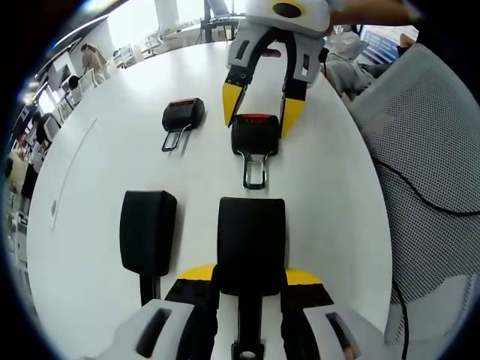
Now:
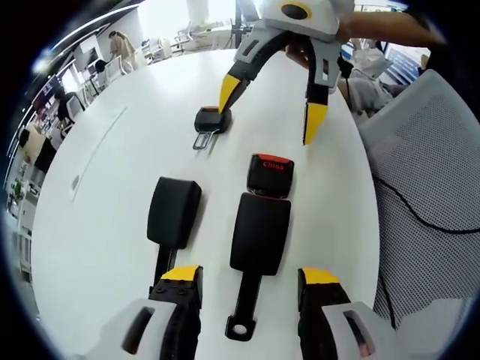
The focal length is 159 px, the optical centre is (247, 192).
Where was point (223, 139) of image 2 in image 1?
[197, 135]
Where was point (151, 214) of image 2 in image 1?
[122, 239]
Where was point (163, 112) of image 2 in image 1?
[132, 116]
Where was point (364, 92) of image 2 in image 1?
[343, 74]
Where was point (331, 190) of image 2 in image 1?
[330, 180]
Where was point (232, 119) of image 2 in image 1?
[205, 111]
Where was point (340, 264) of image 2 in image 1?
[351, 264]
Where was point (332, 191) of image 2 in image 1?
[332, 180]
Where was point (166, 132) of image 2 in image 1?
[135, 137]
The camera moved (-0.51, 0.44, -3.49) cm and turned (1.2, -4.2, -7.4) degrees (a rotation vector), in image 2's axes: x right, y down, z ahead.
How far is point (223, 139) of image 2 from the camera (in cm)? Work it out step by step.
Match in image 1: (197, 135)
Lens distortion: too large to triangulate
Estimated depth ≈ 22.1 cm
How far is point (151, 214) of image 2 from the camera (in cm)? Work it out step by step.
Match in image 1: (122, 239)
Lens distortion: too large to triangulate
Estimated depth ≈ 14.7 cm
